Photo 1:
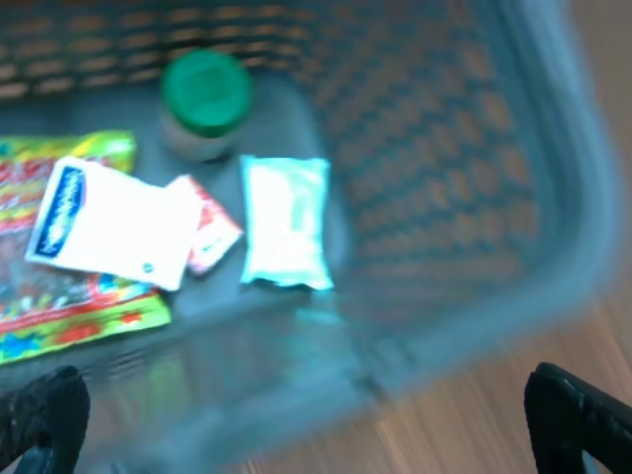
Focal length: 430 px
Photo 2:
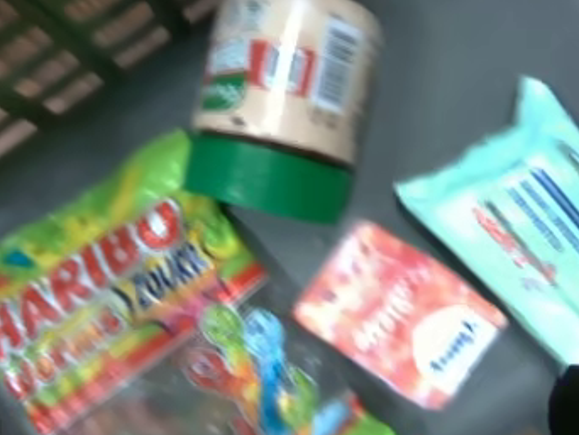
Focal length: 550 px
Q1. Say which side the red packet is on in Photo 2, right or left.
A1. right

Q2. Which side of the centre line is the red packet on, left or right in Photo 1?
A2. left

